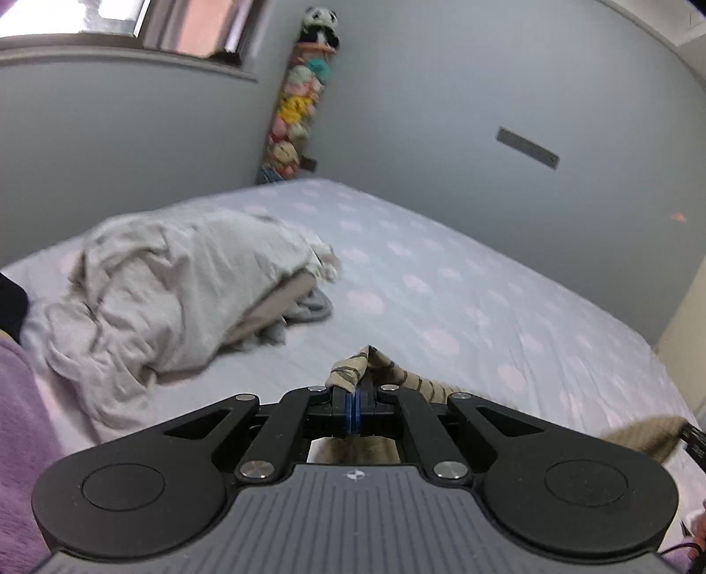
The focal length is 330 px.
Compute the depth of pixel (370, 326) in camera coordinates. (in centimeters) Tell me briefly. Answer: From where the picture was taken, pixel (370, 326) is about 53.1 cm away.
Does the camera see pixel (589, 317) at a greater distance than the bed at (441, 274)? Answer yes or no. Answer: Yes.
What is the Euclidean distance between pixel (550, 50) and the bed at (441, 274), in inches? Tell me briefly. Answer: Pixel (550, 50) and the bed at (441, 274) are 73.9 in apart.
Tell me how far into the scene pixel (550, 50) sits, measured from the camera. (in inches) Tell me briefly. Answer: In camera coordinates, pixel (550, 50) has a depth of 54.0 in.
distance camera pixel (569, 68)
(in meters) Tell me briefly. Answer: In camera coordinates, pixel (569, 68) has a depth of 1.376 m.
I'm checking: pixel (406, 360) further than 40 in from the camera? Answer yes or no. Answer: No.
